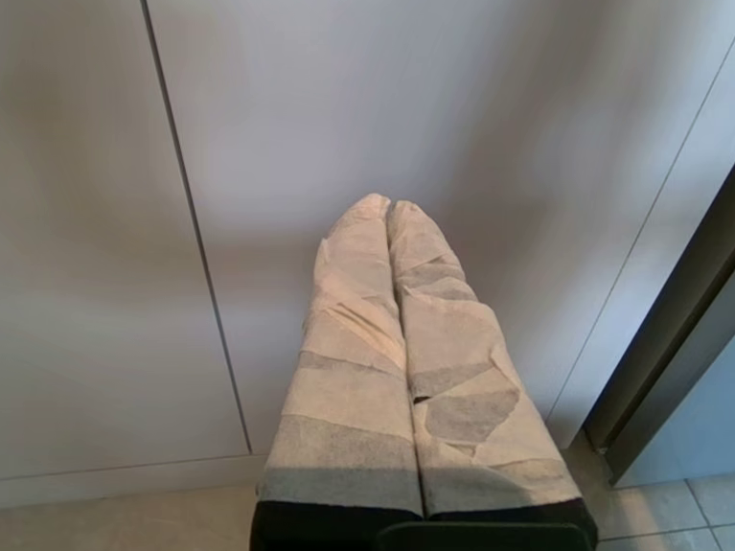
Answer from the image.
which one closer to camera, the surface at (666,452) or the surface at (495,169)?

the surface at (495,169)

Please report the distance between the lens and the surface at (610,200).

64.6 centimeters

how far between the surface at (333,124) and the surface at (637,374)

63.9 centimeters

In the actual world, the surface at (15,371) is how far from the surface at (666,452)?

90.4 centimeters

